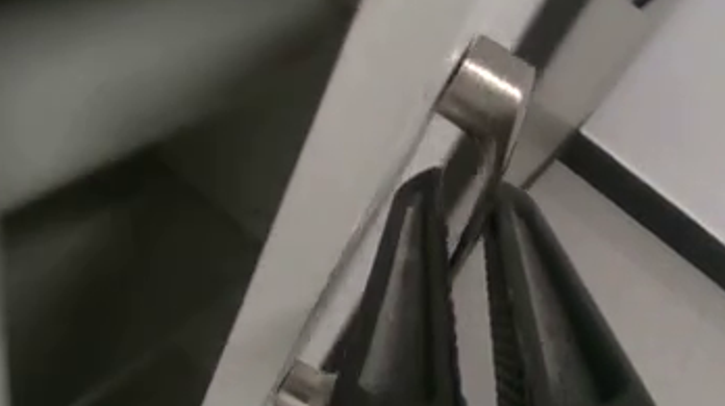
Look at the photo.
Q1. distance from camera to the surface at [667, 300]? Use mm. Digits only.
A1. 950

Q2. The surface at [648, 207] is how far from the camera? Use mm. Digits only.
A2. 1037

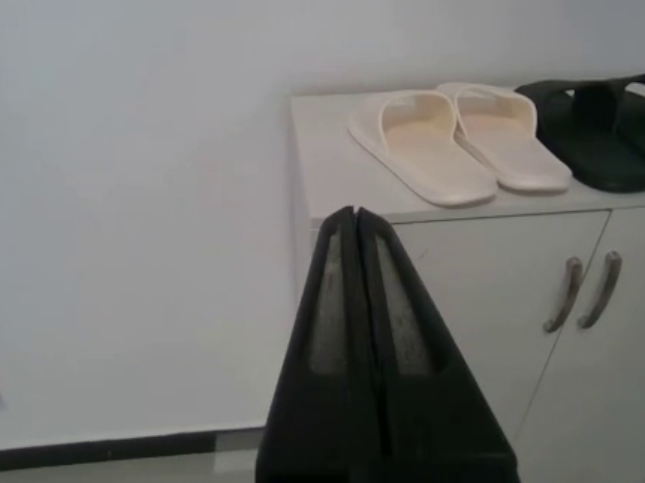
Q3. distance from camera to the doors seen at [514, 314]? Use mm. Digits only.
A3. 414

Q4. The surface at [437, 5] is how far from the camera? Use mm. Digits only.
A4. 508

